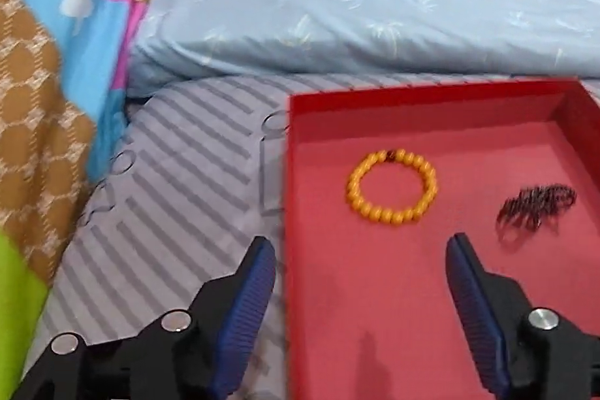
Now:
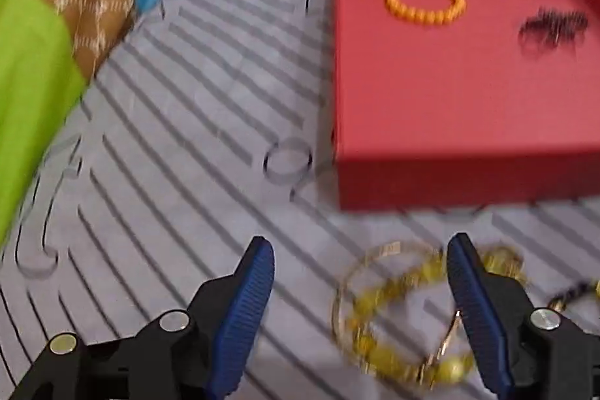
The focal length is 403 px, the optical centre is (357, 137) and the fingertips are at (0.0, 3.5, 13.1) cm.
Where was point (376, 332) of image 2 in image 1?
out of view
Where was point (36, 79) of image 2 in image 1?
out of view
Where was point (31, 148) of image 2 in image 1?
[9, 369]
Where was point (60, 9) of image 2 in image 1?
[1, 226]
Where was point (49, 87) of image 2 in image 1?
[9, 310]
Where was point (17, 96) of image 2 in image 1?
out of view
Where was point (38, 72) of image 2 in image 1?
out of view
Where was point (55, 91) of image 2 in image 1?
[17, 312]
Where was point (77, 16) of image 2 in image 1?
[21, 228]
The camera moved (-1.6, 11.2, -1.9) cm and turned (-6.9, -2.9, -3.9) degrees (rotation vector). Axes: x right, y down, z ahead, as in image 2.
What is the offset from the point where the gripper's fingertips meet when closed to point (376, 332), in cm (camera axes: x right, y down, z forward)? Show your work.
In image 1: out of view, so can't triangulate
Depth: about 15.8 cm
Right of the camera: about 0.8 cm
Down from the camera: about 8.3 cm
Offset = (right, down, depth) - fingertips = (0.8, 8.3, 15.8) - (0.0, 3.5, 13.1) = (0.8, 4.8, 2.7) cm
If I closed now, would that point be between the fingertips? no
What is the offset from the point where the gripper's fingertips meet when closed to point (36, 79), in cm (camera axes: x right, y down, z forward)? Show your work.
In image 1: out of view, so can't triangulate
Depth: about 20.6 cm
Right of the camera: about -21.8 cm
Down from the camera: about -3.9 cm
Offset = (right, down, depth) - fingertips = (-21.8, -3.9, 20.6) - (0.0, 3.5, 13.1) = (-21.8, -7.4, 7.5) cm
If I closed now, would that point be between the fingertips? no
